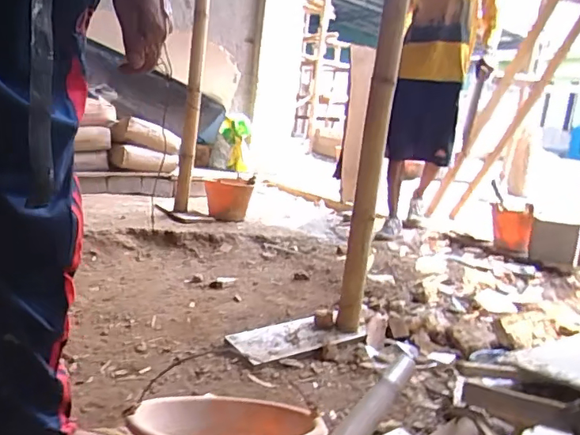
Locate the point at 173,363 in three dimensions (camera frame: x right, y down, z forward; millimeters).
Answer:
(-291, 366, 1270)

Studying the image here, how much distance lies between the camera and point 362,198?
144.1 centimetres

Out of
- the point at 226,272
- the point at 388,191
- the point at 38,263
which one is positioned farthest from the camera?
the point at 388,191

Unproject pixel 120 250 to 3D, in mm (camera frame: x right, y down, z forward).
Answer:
(-661, 128, 1978)

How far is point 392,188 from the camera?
2.809 m

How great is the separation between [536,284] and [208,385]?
5.297 feet

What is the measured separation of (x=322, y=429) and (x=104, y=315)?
996mm

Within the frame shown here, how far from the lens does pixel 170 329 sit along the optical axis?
1444 mm

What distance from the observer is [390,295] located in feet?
5.847

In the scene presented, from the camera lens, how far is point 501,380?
4.100 ft

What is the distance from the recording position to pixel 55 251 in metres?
0.651

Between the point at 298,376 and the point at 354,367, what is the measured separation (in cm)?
16.4

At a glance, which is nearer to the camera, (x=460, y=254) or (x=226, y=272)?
(x=226, y=272)

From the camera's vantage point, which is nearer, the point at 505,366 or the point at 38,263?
the point at 38,263

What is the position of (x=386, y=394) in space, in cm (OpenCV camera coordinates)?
(15.0, 27.6, 79.0)

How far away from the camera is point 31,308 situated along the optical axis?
0.672 metres

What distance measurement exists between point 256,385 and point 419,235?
1.832 metres

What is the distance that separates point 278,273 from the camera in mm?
2018

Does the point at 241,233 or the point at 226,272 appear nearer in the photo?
the point at 226,272

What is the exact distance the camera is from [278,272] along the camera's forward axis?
6.618 ft

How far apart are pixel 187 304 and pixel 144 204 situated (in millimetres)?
1294

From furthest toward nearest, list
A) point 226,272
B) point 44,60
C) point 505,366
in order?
point 226,272
point 505,366
point 44,60

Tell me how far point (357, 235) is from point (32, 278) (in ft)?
3.272
